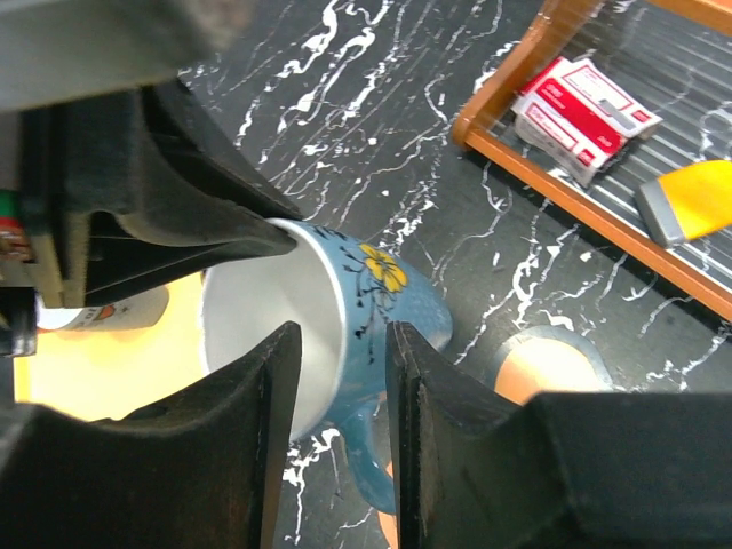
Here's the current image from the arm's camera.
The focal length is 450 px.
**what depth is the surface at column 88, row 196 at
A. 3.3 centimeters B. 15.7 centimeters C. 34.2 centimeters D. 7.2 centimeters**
D

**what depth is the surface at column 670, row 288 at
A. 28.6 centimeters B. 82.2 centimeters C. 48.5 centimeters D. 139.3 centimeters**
A

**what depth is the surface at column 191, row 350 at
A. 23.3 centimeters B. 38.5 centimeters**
B

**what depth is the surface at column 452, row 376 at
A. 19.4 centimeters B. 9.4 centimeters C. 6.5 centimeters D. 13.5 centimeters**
B

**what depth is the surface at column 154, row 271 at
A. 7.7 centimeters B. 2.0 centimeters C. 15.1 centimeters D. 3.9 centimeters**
C

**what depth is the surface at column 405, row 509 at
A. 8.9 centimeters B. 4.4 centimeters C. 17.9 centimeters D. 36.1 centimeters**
A

